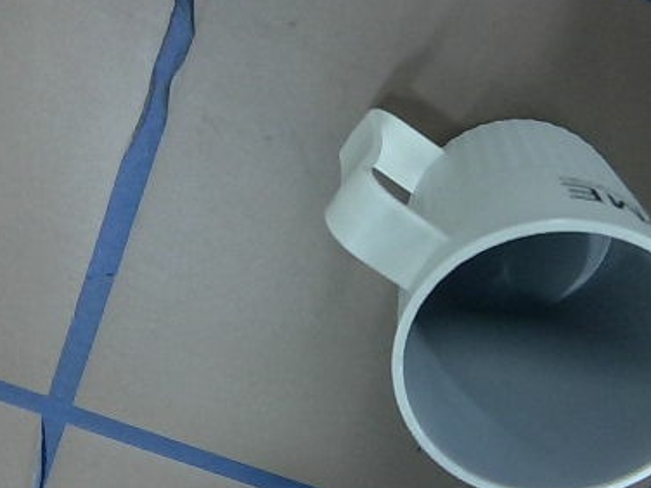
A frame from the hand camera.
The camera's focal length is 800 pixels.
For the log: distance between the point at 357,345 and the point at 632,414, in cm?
11.5 cm
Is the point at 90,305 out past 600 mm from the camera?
no
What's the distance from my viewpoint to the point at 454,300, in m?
0.289 m
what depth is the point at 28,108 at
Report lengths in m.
0.283 m
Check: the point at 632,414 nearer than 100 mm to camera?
no
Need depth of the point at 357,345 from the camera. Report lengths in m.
0.310 m
